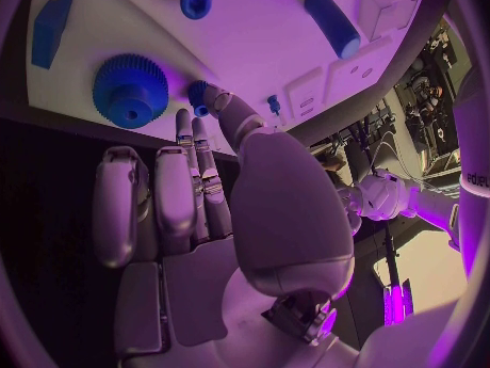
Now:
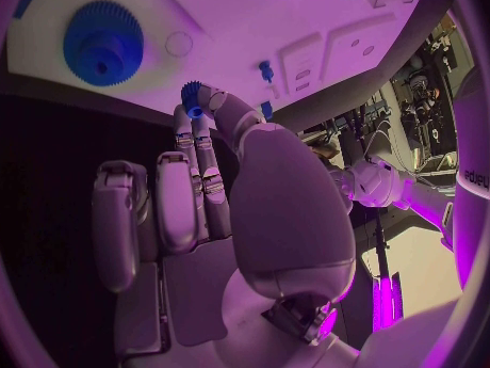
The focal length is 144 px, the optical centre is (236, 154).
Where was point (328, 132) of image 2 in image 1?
[334, 144]
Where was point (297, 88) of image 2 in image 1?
[302, 113]
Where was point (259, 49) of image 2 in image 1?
[267, 86]
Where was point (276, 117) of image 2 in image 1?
hidden
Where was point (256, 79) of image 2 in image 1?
[264, 111]
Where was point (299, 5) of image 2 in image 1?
[303, 49]
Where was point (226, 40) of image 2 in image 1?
[239, 83]
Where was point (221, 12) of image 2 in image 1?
[235, 63]
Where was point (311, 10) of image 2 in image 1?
[313, 50]
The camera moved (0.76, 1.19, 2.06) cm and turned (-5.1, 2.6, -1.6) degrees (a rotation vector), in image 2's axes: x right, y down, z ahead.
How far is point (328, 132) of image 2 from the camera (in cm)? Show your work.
In image 1: (334, 144)
Lens distortion: too large to triangulate
Estimated depth ~ 135.6 cm
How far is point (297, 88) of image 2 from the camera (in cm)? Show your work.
In image 1: (302, 113)
Lens distortion: too large to triangulate
Estimated depth ~ 22.0 cm
